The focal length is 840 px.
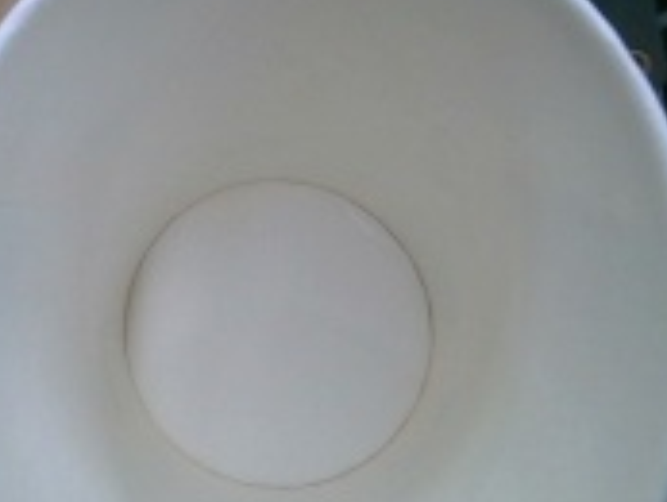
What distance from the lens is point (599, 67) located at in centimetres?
8.3

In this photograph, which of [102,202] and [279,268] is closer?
[102,202]

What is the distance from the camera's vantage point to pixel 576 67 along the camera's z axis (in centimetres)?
8.4

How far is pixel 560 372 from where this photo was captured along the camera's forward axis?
3.64 inches

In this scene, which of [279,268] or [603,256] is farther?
[279,268]

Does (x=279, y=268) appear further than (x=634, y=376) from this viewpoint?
Yes

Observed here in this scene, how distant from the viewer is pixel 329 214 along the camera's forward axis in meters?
0.122

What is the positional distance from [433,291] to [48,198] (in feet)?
0.178

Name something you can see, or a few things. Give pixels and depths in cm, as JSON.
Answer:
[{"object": "cup", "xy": [306, 291], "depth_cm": 12.0}]

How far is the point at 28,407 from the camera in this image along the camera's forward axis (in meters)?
0.082

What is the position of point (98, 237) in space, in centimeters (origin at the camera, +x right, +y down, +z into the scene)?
(-2.9, -0.2, 9.9)

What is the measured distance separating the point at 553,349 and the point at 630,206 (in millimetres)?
17

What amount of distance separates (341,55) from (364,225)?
0.033m

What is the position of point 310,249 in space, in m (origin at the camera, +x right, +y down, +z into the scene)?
(-0.004, 0.000, 0.121)

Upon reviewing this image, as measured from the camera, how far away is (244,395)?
0.117 metres

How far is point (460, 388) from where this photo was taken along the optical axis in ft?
0.345

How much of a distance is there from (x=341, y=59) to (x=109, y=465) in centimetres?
5.2

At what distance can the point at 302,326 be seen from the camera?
0.391ft
